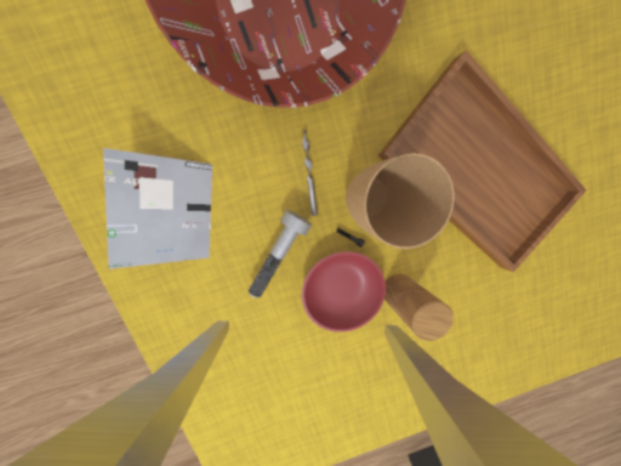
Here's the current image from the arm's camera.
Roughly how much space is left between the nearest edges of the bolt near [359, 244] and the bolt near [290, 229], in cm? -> 3 cm
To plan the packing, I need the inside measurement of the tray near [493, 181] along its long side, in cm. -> 20 cm
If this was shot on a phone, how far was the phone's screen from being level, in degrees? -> 13°
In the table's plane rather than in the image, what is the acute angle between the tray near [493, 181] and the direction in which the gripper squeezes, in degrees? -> 37°
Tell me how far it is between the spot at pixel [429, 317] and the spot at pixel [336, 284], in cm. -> 10 cm
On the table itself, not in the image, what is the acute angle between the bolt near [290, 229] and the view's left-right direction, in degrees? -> 59°
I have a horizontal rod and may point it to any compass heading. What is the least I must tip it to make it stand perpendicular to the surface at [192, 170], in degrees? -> 54°
